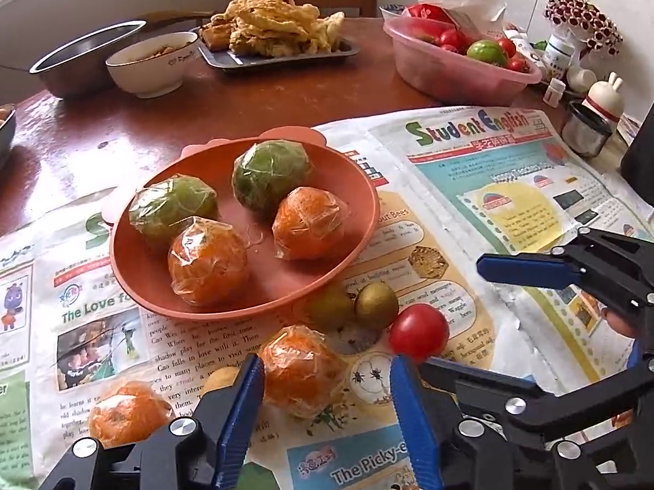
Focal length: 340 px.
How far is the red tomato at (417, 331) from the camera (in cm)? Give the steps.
Physical size ≈ 2.7 cm
Edge pixels: (394, 320), (445, 345)
Apparent size = √((445 − 394)² + (345 − 320)²) = 57 px
Distance from the camera = focal length × physical size / apparent size = 340 × 2.7 / 57 = 16.1 cm
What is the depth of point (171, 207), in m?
0.164
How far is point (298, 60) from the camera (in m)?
0.351
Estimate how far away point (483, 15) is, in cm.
35.3
